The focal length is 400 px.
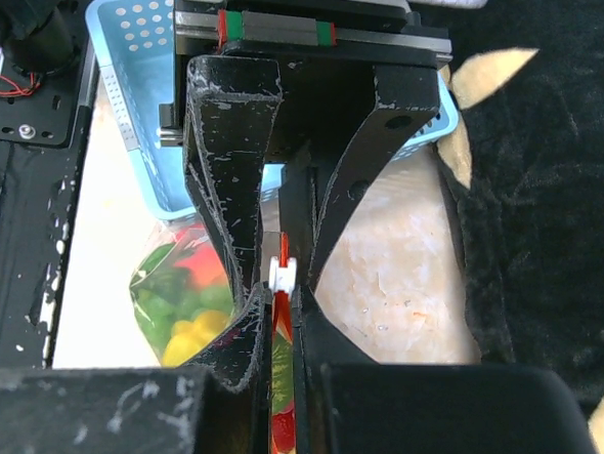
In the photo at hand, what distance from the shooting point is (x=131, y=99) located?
0.383 meters

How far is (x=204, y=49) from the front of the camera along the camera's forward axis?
104 millimetres

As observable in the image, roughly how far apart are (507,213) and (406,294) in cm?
13.1

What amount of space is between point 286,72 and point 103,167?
352mm

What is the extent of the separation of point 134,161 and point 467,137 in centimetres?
29.6

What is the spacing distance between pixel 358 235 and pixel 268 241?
28.7 cm

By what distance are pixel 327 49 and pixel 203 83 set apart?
1.30 inches

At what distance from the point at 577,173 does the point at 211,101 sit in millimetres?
311

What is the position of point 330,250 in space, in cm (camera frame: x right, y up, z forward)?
(1.1, -0.9, 15.8)

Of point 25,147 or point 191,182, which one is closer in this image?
point 191,182

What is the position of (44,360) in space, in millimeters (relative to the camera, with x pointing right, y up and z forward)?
(-230, -119, 349)

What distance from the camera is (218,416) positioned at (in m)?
0.034

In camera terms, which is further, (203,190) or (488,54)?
(488,54)

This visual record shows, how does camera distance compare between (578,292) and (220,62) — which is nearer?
(220,62)

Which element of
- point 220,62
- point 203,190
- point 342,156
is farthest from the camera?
point 203,190

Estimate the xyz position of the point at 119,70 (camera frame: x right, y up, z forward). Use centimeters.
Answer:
(-16.5, 14.1, 36.1)

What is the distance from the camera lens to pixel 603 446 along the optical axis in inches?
10.91

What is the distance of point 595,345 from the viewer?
28.8cm

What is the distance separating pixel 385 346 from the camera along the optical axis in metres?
0.408

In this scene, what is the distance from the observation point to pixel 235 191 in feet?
0.416

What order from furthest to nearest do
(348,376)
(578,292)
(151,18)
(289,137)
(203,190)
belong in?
(151,18)
(578,292)
(203,190)
(289,137)
(348,376)

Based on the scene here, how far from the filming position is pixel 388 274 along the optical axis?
426 millimetres

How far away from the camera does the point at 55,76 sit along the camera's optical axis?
1.317ft
